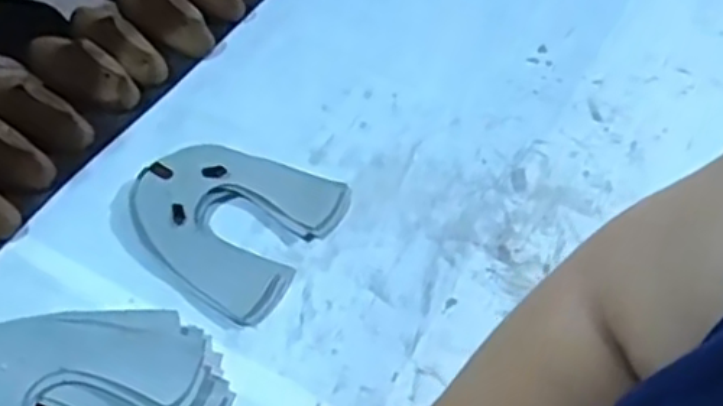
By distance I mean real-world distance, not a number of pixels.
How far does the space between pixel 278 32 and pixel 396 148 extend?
0.660ft

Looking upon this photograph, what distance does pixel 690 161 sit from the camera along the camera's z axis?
834mm

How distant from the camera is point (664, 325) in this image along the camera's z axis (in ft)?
1.35

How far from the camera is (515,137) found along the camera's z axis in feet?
2.77

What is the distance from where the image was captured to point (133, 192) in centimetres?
78.1

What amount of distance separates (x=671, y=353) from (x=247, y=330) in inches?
15.76

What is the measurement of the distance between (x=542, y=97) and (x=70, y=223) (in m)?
0.48

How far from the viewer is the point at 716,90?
886 millimetres

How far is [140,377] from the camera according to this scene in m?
0.65

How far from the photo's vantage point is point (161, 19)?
90.0 centimetres

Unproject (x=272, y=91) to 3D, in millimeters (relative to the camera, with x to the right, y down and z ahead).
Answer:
(-89, -113, 858)

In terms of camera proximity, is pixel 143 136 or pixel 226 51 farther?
pixel 226 51

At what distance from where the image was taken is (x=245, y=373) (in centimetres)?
69.4

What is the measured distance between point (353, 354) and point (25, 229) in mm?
319

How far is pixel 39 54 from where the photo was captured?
2.935 feet

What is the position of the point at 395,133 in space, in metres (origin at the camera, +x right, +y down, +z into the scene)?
(0.035, -0.070, 0.849)

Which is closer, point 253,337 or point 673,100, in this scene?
point 253,337

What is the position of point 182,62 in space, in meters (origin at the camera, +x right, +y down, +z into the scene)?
(-0.189, -0.149, 0.909)

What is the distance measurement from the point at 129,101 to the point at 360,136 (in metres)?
0.23

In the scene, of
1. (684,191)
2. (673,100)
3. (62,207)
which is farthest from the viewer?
(673,100)

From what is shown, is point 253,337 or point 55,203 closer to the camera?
point 253,337

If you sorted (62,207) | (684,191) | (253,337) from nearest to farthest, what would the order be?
(684,191), (253,337), (62,207)

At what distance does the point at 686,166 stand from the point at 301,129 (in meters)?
0.39
